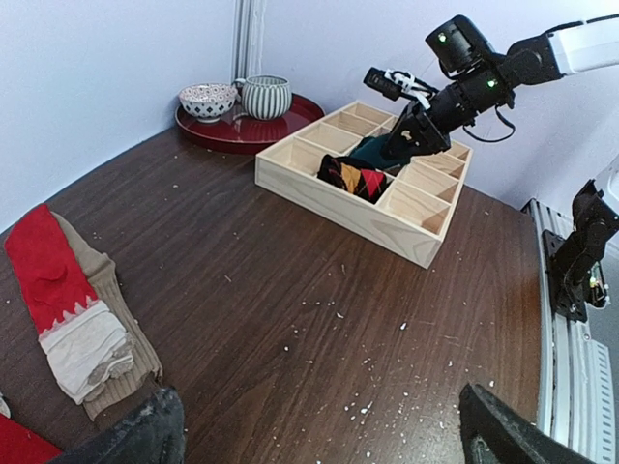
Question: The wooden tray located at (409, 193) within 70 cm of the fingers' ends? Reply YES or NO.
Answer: YES.

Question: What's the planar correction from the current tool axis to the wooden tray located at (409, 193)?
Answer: Right by 11.8 cm and down by 3.6 cm.

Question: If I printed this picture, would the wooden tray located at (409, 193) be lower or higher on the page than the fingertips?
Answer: Higher.

